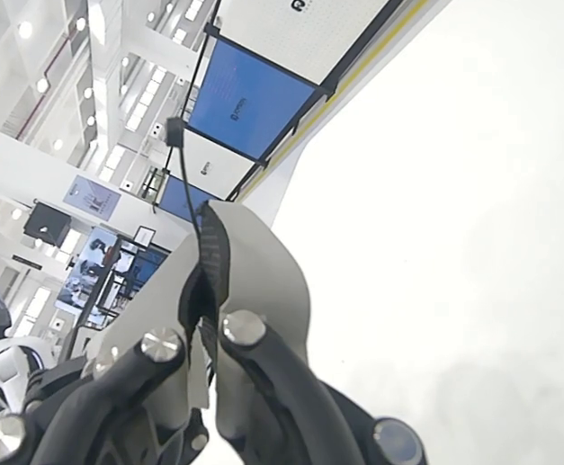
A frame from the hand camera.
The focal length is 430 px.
camera to the surface at (x=411, y=67) distance pls
[centimetres] A rough figure will do. Digits only.
47
Give the 3D distance separating the surface at (x=309, y=15) and the surface at (x=411, y=67). [centimetres] A rough figure will do. Digits only.
254
Tell me the distance from the camera to the surface at (x=191, y=291). [centimetres] A rough figure will do. Digits only.
11
